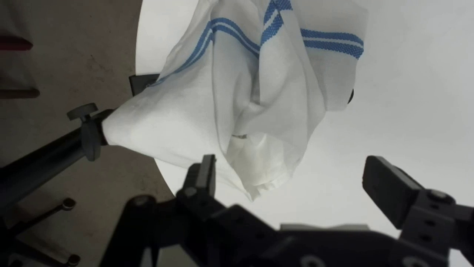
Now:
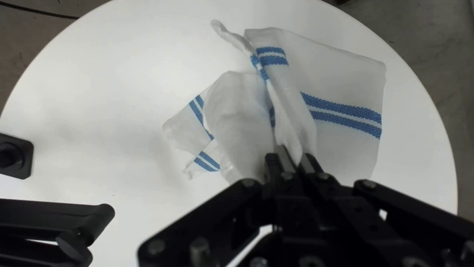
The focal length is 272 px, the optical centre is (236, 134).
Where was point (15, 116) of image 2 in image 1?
[151, 51]
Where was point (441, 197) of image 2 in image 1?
out of view
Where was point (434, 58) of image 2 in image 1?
out of view
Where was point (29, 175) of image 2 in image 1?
hidden
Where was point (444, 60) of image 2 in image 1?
out of view
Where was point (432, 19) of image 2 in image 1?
out of view
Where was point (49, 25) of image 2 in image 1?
[106, 18]
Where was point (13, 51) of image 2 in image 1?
[86, 57]
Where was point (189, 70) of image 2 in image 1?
out of view
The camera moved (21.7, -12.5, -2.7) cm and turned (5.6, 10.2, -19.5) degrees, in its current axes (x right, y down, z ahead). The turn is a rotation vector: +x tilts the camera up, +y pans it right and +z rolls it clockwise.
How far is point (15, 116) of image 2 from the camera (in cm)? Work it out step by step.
In image 1: (151, 51)
Lens distortion: small
With the camera's turn undone = (151, 51) rotated by (-5.6, -10.2, 19.5) degrees = (129, 42)
Disparity in x = 129 - 15 = 114 px
Pixels from centre = 129 - 236 = -107 px
Depth = (focal length · move right - pixels from centre · move ahead) / disparity = (272 · 21.7 - (-107) · (-2.7)) / 114 = (5902.4 - 288.9) / 114 = 5613.5 / 114 = 49.2 cm
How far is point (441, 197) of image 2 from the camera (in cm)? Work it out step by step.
In image 1: out of view, so can't triangulate
Estimated depth ≈ 50.2 cm
